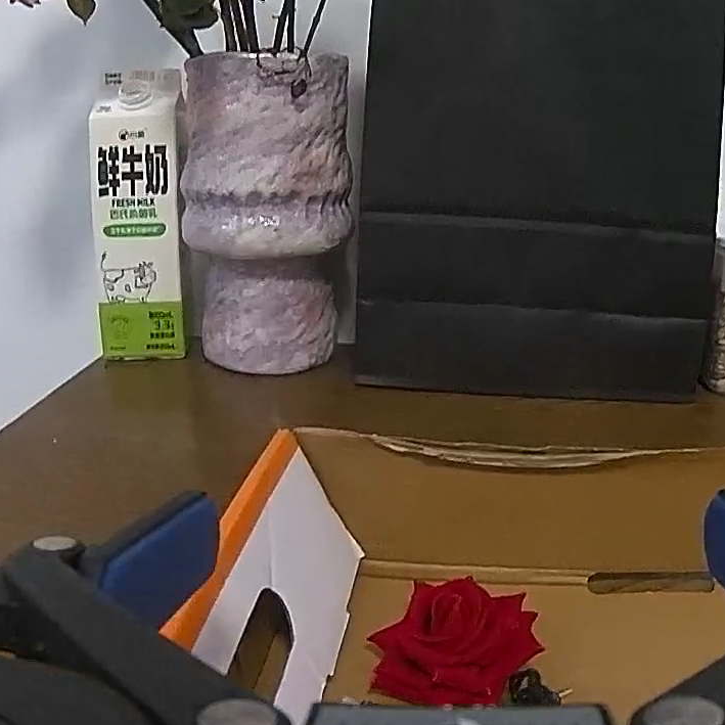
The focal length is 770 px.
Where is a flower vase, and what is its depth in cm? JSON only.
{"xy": [267, 161], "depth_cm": 51.7}
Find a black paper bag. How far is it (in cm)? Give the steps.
Pixel: (546, 92)
Edge pixels: (363, 159), (716, 178)
Size in the image = sqrt((716 - 363)**2 + (178 - 159)**2) = 354 px
True size ~ 24.9 cm
Distance from the camera = focal length * true size / size in the image = 770 * 24.9 / 354 = 54.2 cm
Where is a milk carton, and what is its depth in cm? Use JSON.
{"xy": [131, 124], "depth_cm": 54.1}
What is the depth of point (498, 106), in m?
0.516
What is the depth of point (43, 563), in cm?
8.6
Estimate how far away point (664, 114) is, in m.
0.504
